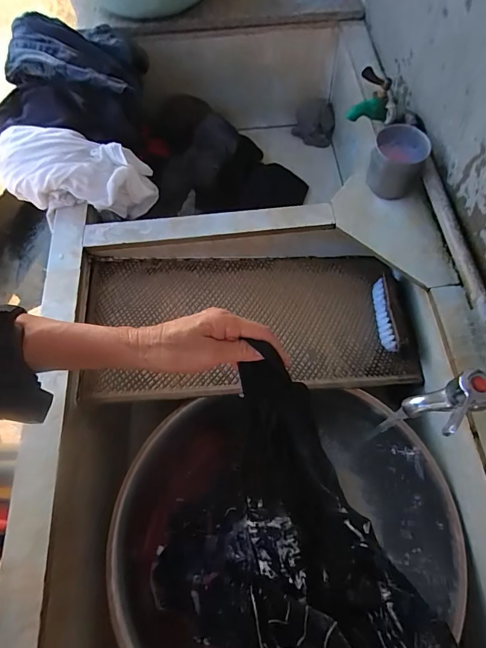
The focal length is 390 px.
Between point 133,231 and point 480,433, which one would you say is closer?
point 480,433

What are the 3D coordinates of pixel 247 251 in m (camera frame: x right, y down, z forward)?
(0.009, -0.103, 0.561)

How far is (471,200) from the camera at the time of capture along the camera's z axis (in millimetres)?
437

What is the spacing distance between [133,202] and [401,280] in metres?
0.411

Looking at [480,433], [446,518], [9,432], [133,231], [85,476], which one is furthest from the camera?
[9,432]

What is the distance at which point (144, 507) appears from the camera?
49.9 centimetres

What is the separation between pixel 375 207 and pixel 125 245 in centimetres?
34.8

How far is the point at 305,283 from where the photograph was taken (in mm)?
564

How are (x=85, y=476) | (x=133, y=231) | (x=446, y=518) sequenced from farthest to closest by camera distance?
(x=133, y=231) → (x=85, y=476) → (x=446, y=518)

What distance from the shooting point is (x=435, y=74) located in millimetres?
493

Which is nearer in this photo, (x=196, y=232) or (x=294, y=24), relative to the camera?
(x=196, y=232)

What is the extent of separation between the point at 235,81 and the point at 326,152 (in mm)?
238

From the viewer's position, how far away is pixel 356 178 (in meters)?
0.546

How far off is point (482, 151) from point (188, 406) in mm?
460

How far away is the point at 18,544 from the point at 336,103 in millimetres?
911

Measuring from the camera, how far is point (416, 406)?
35.2cm

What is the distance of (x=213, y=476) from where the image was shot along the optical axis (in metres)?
0.511

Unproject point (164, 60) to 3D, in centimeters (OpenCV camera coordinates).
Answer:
(-14.8, -50.3, 76.3)

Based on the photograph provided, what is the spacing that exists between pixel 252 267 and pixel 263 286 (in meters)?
0.035

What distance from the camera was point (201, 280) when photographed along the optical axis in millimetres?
550

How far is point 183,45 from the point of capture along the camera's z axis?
2.435ft

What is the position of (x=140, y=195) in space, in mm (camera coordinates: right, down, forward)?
(-144, -181, 562)
